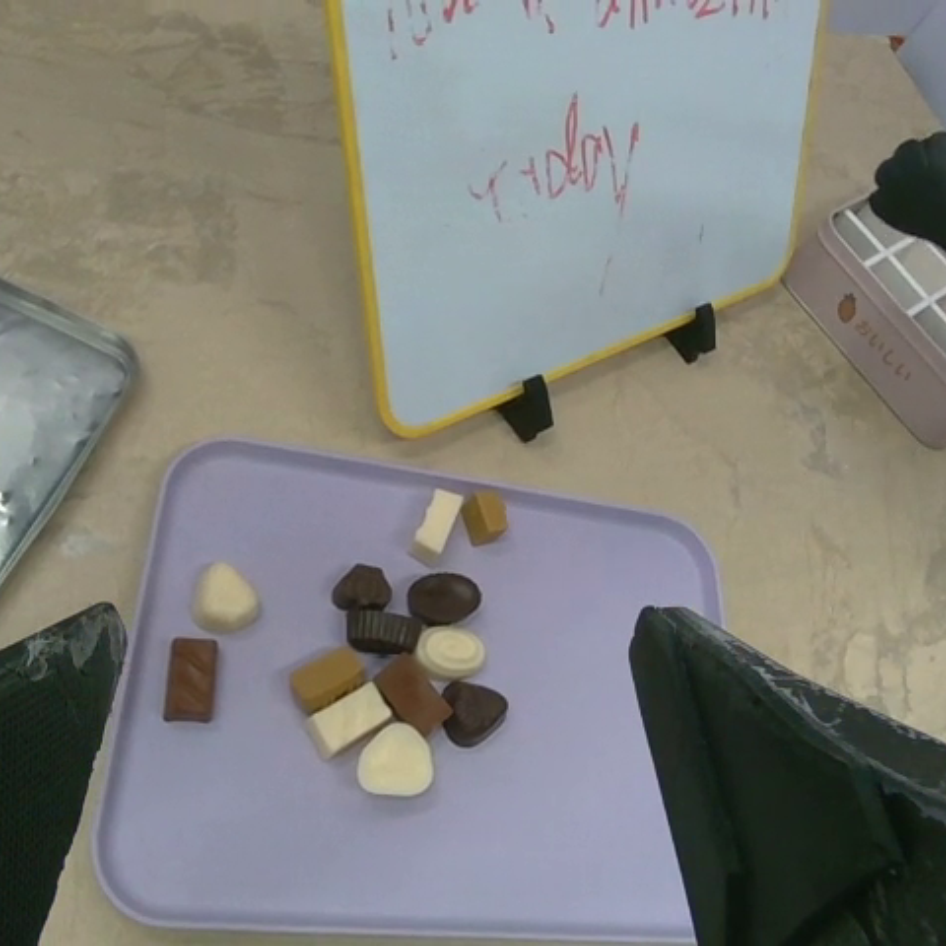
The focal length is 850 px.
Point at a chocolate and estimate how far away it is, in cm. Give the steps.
Location: (442, 600)
Endpoints: (406, 604), (480, 593)
Span in pixels = √((480 − 406)² + (604 − 593)²) = 75 px
Actual span ≈ 3.7 cm
Distance = focal length × actual span ÷ span in pixels = 850 × 3.7 ÷ 75 = 41.9 cm
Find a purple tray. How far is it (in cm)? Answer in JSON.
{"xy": [251, 842], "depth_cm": 35.6}
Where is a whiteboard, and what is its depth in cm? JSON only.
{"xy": [576, 129], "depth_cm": 43.1}
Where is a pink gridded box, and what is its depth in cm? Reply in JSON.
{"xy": [941, 353], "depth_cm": 56.4}
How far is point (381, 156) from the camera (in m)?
0.370
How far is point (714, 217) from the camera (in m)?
0.525
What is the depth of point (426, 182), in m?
0.390
